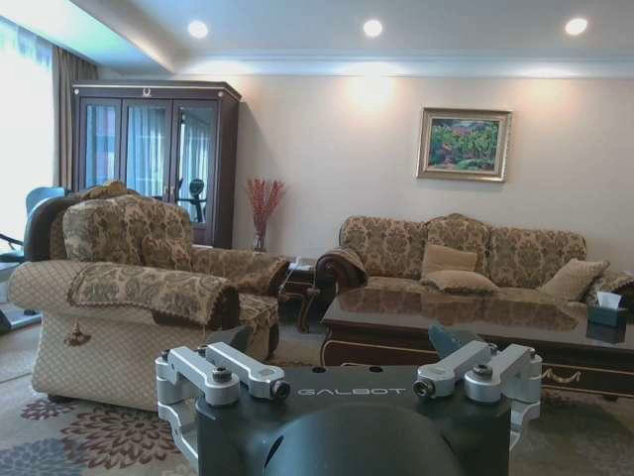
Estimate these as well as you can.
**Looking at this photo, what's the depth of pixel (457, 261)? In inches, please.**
129.9 in

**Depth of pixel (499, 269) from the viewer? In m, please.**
3.297 m

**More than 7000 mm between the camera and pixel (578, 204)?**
Nope

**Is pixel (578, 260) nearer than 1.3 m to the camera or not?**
Nope

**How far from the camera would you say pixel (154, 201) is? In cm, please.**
220.8 cm

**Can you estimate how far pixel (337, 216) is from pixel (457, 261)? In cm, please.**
120.3 cm

